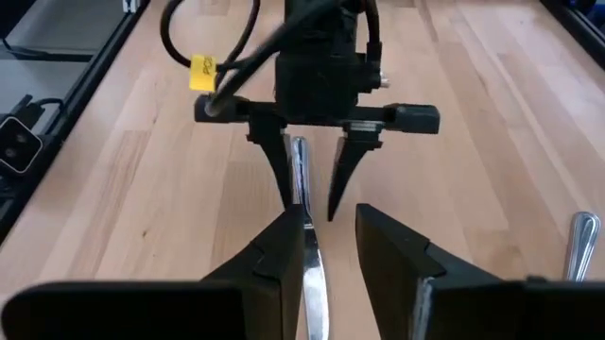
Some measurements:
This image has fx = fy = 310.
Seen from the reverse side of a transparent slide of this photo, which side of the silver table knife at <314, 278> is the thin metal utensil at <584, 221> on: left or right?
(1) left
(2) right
1
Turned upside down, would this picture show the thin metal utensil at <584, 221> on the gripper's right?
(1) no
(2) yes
1
